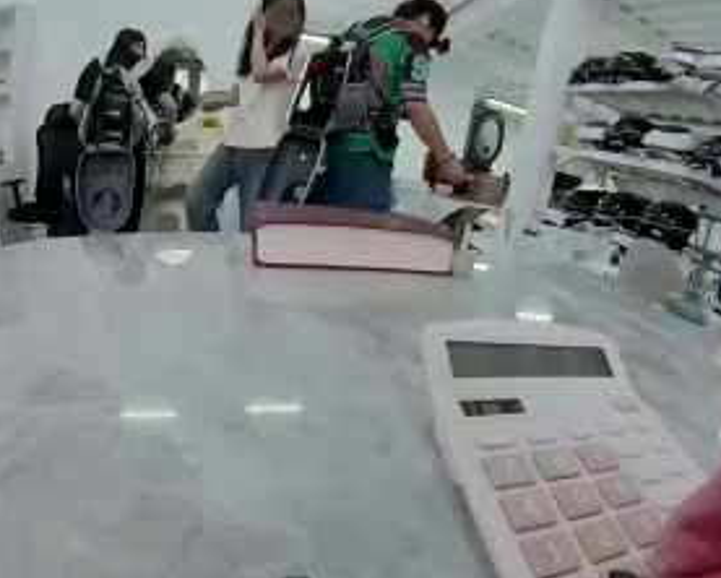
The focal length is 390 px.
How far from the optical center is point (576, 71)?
2.242m

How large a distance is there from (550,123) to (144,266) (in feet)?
9.058

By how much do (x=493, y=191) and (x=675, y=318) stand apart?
1.631 m

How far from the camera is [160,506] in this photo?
12.5cm

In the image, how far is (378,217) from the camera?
1.673 feet

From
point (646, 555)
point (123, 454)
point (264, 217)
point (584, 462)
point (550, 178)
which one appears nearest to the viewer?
point (646, 555)

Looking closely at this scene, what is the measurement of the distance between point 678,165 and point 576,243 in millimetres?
967

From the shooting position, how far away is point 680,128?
1.567 metres

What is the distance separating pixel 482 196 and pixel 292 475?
80.30 inches

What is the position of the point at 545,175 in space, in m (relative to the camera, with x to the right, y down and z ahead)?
(1.243, -0.847, 2.588)

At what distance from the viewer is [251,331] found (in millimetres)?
265

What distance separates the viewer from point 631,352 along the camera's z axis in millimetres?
299

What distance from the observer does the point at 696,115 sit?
1.732 meters

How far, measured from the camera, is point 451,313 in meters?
0.337

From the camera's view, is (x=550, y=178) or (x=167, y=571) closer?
(x=167, y=571)

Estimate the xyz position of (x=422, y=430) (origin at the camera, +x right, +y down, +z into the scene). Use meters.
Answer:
(0.028, 0.067, 0.175)

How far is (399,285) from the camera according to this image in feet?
1.312

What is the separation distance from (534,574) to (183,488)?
12.8 centimetres

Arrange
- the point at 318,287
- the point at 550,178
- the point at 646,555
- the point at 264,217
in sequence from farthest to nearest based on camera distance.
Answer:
the point at 550,178
the point at 264,217
the point at 318,287
the point at 646,555

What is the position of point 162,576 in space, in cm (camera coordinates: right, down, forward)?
(-6.6, 8.2, 9.9)

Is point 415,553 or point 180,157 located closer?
point 415,553

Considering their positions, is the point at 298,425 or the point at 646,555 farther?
the point at 298,425

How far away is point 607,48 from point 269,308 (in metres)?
4.223
